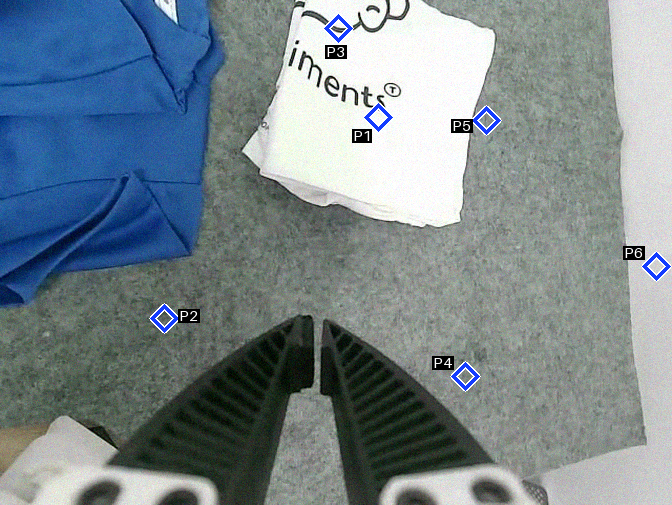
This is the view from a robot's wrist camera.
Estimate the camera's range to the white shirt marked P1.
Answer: 12.1 in
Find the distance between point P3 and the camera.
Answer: 11.8 in
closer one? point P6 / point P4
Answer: point P4
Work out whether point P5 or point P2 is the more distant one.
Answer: point P5
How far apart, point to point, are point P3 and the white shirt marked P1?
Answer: 2.4 in
